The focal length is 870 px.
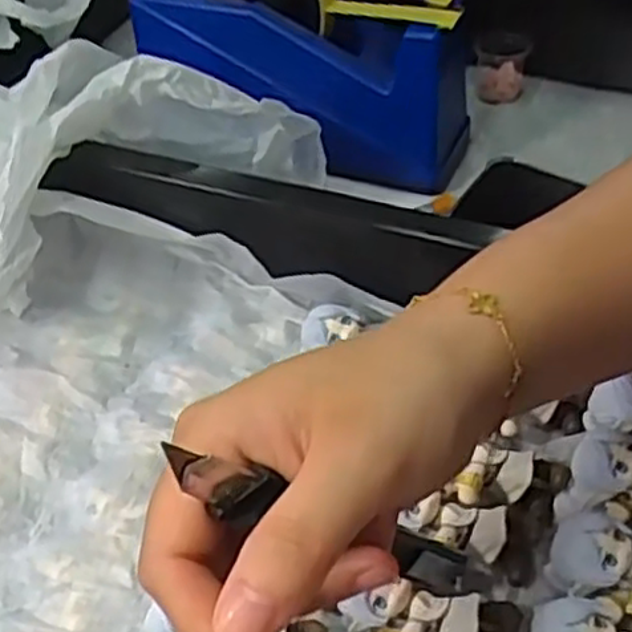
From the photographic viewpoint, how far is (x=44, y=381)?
399 millimetres

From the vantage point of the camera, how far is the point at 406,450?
7.80 inches

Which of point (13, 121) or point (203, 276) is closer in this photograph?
point (13, 121)

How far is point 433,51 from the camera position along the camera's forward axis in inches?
18.71

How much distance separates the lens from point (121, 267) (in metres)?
0.45

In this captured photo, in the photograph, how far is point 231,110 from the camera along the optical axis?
0.43 meters

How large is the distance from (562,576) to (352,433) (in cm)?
15.9

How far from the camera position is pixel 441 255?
0.38 meters

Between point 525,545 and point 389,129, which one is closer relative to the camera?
point 525,545

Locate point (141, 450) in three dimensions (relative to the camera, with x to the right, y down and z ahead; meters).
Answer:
(-0.076, 0.059, 0.372)

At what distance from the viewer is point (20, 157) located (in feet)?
1.25

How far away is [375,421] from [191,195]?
238 millimetres

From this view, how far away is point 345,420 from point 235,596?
0.05 m

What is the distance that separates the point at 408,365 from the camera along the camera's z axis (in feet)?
0.69

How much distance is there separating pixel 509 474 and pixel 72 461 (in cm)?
18.5

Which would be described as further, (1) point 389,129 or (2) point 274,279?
(1) point 389,129

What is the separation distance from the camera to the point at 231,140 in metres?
0.46

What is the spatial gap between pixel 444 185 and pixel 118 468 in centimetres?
27.1

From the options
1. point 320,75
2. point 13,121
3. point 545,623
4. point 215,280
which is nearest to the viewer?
point 545,623

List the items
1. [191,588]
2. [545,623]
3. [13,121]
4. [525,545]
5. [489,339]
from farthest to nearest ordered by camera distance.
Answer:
[13,121] > [525,545] > [545,623] > [489,339] > [191,588]

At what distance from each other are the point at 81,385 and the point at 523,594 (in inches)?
8.41

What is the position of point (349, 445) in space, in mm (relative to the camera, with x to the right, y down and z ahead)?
(8, 29, 194)

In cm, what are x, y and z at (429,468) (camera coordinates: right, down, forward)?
(2.7, 3.6, 20.5)
